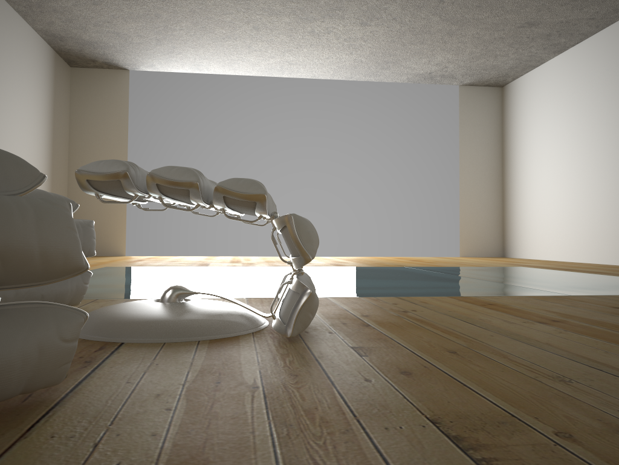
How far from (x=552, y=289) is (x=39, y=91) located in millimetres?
5578

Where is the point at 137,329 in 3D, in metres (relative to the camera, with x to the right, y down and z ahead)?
(-0.41, 0.27, 1.27)

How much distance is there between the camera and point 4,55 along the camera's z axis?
502cm

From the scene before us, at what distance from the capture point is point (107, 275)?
11.3 ft

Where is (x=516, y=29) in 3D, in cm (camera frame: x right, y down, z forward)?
(217, -196, 562)

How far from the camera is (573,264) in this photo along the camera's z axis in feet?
18.1

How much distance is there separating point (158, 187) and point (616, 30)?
569 centimetres

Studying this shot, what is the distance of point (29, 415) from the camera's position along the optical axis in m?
0.73

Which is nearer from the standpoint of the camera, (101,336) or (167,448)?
(167,448)

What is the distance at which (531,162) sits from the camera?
697cm

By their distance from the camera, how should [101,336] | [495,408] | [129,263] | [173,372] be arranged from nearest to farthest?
[495,408] < [173,372] < [101,336] < [129,263]

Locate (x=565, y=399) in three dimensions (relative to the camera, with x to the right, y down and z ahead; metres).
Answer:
(0.39, 0.28, 0.81)

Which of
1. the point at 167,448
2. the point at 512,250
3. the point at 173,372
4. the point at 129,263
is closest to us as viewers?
the point at 167,448

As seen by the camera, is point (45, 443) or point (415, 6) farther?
point (415, 6)

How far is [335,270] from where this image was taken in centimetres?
407

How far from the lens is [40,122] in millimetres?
5934

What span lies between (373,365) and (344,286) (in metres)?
1.73

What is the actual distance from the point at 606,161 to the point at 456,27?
2.08 meters

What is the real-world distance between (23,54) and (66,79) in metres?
1.37

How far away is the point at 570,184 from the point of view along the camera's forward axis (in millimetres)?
6131

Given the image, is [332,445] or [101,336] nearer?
[332,445]

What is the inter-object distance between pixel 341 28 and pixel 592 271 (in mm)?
3370

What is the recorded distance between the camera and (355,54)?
21.1ft
